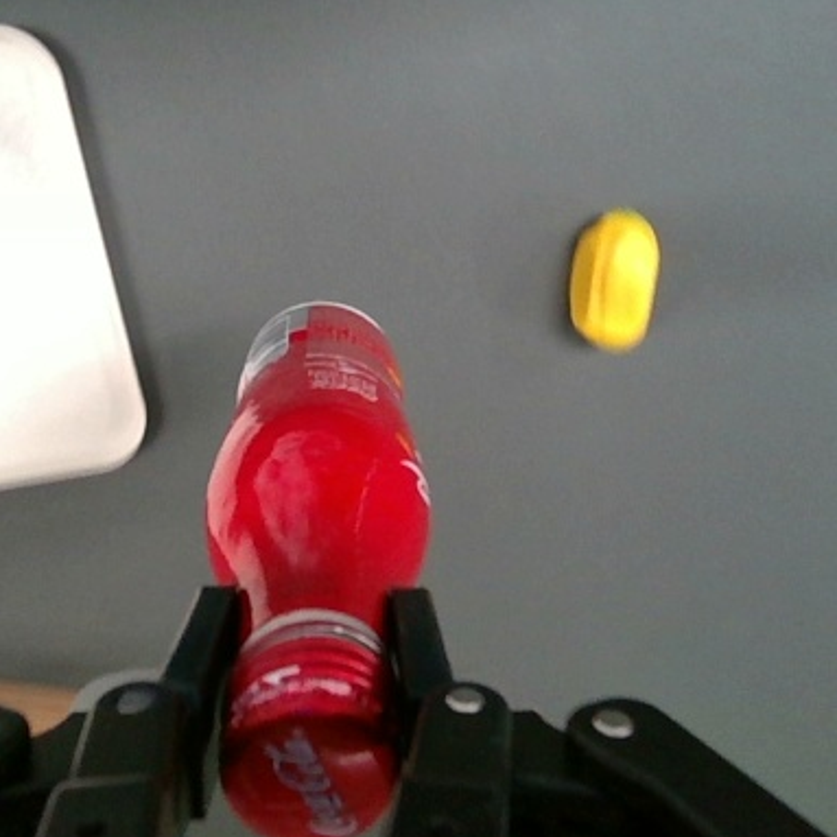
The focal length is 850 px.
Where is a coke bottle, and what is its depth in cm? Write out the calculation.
Location: (315, 492)
Edge pixels: (213, 566), (416, 581)
Apparent size = √((416 - 213)² + (581 - 566)²) = 204 px
Actual size ≈ 4.1 cm
Distance = focal length × actual size / apparent size = 850 × 4.1 / 204 = 17.1 cm
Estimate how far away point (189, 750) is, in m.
0.112
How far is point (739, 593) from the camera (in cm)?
61.5
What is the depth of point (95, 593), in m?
0.568
